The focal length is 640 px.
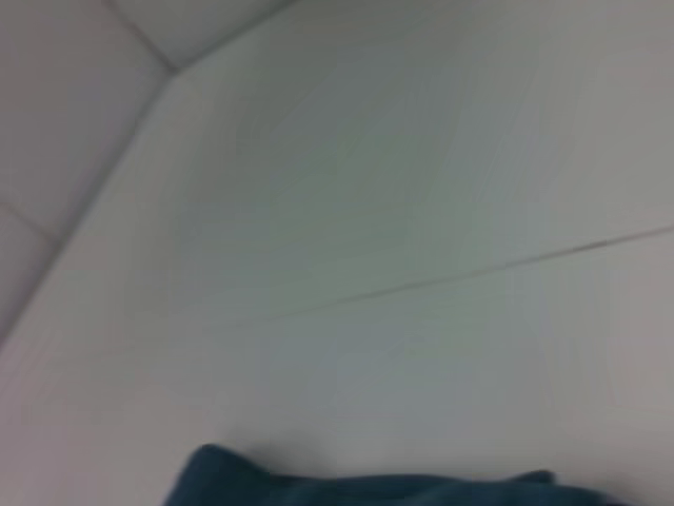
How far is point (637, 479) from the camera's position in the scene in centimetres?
23.7

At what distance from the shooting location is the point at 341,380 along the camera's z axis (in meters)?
0.36

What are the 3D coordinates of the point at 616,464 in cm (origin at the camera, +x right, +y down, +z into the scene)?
(10.4, 7.9, 24.5)

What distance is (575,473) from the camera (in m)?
0.25

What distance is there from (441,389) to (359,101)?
32.7 cm

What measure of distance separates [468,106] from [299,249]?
160mm

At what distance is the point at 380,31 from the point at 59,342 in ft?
1.46

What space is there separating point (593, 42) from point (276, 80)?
0.40 m

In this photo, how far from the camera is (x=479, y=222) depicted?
37.5 centimetres

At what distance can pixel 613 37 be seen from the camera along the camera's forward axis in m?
0.41

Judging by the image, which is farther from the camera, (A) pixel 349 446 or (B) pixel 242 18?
(B) pixel 242 18

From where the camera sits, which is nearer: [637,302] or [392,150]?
[637,302]

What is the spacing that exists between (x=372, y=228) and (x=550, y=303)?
0.16 meters

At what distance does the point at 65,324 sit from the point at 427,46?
1.473ft

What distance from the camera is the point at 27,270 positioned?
2.816 ft

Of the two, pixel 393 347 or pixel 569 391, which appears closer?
pixel 569 391

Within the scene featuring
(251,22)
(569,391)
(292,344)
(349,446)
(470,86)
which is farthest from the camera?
(251,22)

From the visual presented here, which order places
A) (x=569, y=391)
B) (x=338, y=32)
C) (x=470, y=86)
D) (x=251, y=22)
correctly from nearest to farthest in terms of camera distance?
1. (x=569, y=391)
2. (x=470, y=86)
3. (x=338, y=32)
4. (x=251, y=22)

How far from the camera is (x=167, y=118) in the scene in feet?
2.93

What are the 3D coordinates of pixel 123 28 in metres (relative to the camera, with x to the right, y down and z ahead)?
(-0.347, -0.358, 1.020)

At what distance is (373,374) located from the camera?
0.35 m

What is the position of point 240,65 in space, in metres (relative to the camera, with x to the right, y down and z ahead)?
(-0.134, -0.249, 0.844)

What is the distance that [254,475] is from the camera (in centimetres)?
33.8
